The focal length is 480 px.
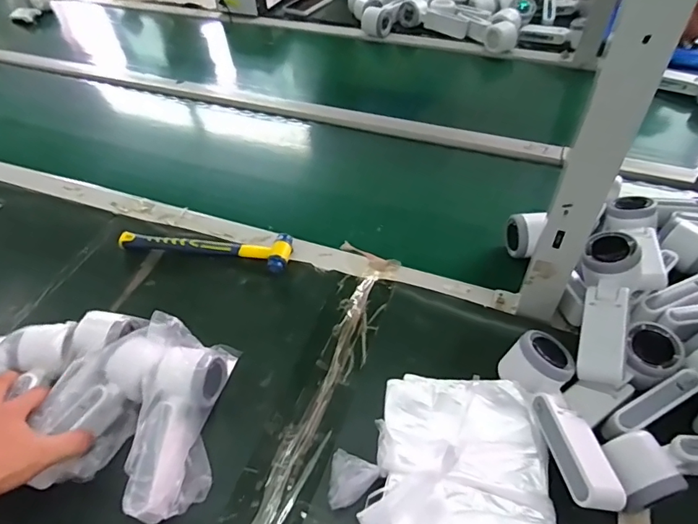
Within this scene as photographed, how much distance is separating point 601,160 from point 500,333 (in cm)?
21.8

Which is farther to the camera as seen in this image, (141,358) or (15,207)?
(15,207)

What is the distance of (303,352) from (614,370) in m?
0.326

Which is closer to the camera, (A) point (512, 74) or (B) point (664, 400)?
(B) point (664, 400)

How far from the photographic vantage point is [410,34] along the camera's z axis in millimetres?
1115

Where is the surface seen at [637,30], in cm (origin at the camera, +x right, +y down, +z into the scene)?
(19.6, -15.7, 32.3)

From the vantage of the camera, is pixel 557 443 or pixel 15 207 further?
pixel 15 207

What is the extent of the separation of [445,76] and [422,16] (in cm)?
14.4

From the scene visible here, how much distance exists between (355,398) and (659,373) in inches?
11.92

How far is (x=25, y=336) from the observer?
0.520m

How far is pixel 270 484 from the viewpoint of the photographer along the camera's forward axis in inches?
18.25

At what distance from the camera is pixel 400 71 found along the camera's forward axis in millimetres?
1215

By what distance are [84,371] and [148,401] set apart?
0.091 m

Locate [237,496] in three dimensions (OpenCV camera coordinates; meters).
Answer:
(-0.107, 0.225, 0.457)

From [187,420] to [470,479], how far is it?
27.1 centimetres

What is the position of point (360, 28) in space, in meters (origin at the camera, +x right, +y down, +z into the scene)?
(0.027, -0.549, 1.123)

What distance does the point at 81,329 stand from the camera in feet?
1.758

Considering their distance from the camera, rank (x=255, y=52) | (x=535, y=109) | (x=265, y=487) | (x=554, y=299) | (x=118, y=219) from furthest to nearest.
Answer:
(x=255, y=52) > (x=535, y=109) > (x=118, y=219) > (x=554, y=299) > (x=265, y=487)

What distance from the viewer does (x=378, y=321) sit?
1.869 feet

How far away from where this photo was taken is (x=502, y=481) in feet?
1.345

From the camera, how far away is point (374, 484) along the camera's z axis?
0.437 meters

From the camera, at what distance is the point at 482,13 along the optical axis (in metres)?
1.064

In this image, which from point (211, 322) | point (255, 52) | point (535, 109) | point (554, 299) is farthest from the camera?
point (255, 52)
